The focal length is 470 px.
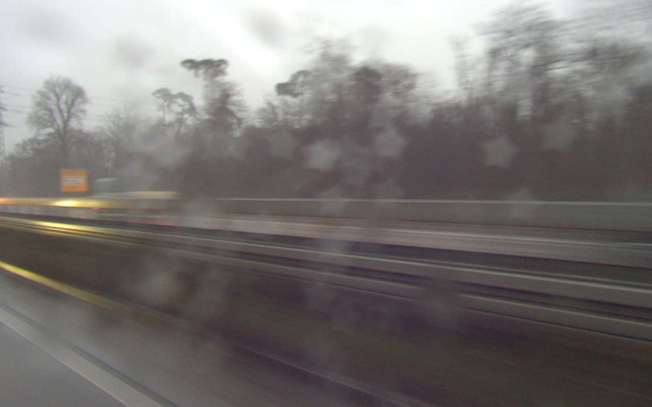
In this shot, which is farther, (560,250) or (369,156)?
(369,156)

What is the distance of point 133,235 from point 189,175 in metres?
52.7

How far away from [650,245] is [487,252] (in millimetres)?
1508

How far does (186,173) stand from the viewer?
58211mm

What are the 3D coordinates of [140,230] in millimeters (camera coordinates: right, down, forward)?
(-3287, 455, 8737)

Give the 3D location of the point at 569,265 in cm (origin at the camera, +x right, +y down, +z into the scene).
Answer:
(202, 50, 381)

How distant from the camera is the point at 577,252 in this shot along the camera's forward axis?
3.38 m

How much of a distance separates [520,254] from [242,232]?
4138 millimetres

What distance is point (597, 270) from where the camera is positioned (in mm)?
3369

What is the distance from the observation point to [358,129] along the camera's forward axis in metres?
49.4

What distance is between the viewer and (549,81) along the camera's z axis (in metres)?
32.4

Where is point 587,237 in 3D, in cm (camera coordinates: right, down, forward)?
(182, 23, 319)

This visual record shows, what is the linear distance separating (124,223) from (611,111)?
57395 mm

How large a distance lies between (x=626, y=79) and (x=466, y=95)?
26758 millimetres

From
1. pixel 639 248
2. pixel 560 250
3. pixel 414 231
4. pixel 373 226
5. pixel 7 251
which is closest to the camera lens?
pixel 639 248

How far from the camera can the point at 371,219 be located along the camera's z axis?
178 inches

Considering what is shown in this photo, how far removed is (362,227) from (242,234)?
2.96 m

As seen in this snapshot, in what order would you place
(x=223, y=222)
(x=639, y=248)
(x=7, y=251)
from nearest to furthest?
(x=639, y=248) → (x=223, y=222) → (x=7, y=251)

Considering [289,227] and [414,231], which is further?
[289,227]

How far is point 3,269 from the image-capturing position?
33.6 feet

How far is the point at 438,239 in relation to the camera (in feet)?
13.7

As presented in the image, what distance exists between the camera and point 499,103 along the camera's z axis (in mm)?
38702

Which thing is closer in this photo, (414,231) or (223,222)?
(414,231)
